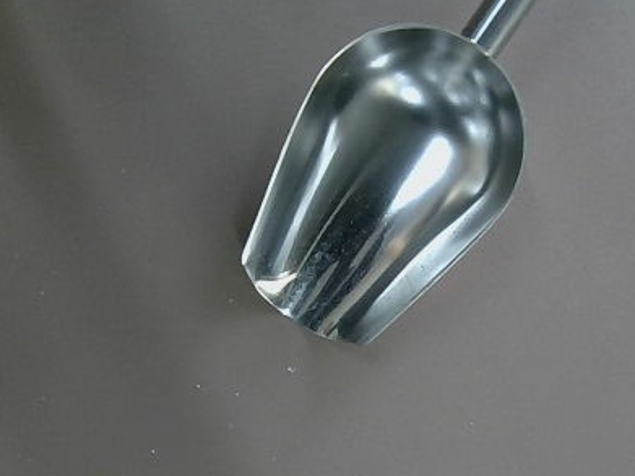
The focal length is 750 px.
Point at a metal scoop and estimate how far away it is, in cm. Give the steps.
Position in the image: (401, 155)
Edge pixels: (333, 60), (522, 147)
Span in pixels = sqrt((522 - 333)**2 + (147 - 60)**2) = 208 px
True span ~ 8.7 cm
Depth = focal length * true span / span in pixels = 750 * 8.7 / 208 = 31.4 cm
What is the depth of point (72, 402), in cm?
35.2
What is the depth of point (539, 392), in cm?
36.8
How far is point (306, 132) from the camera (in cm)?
32.0
